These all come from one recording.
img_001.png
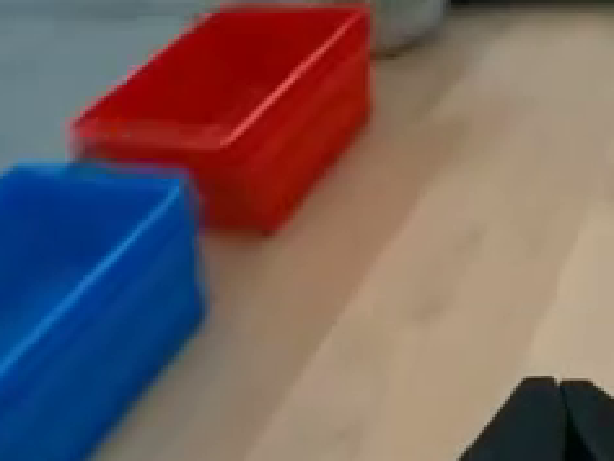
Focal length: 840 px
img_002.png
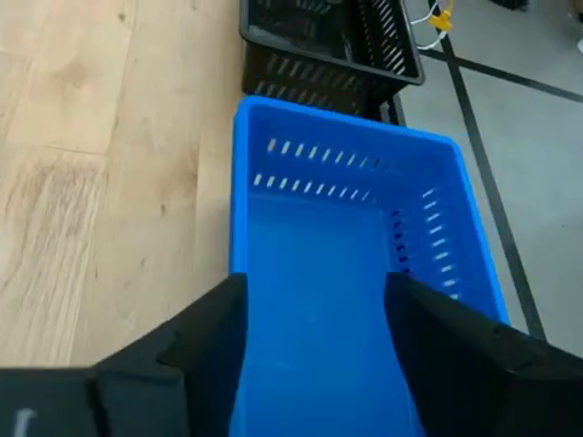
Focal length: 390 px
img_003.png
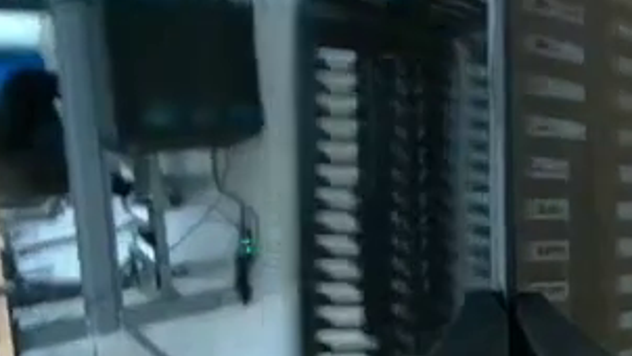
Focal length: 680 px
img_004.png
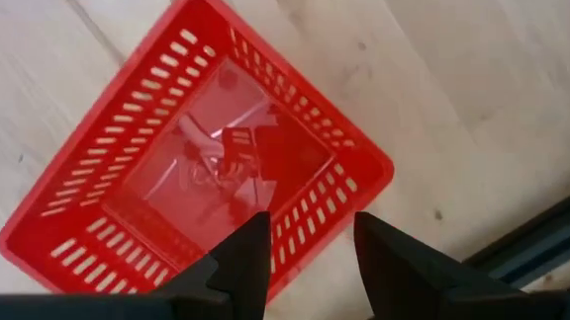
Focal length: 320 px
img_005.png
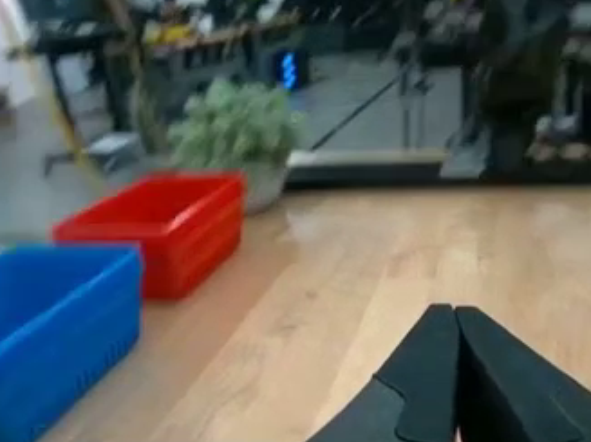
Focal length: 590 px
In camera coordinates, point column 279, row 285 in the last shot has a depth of 52.5 centimeters.
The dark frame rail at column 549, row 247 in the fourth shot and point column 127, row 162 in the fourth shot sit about 25.2 centimeters from each other.
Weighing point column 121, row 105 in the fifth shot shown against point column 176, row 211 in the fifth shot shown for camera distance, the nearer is point column 176, row 211 in the fifth shot shown.
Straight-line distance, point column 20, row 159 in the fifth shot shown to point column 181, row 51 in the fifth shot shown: 171.8 centimeters.
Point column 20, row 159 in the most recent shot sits 505.7 centimeters from the camera.
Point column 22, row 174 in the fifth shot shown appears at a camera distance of 464.2 centimeters.
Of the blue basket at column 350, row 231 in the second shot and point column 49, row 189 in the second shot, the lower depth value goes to point column 49, row 189 in the second shot.
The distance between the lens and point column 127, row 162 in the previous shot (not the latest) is 18.7 centimeters.
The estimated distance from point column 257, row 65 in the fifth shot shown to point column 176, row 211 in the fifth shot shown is 431.6 centimeters.
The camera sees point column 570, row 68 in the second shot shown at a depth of 232.2 centimeters.
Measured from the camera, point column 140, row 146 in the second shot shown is 21.0 centimeters away.
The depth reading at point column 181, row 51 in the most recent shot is 428.1 centimeters.
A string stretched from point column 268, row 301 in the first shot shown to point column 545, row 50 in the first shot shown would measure 27.2 centimeters.
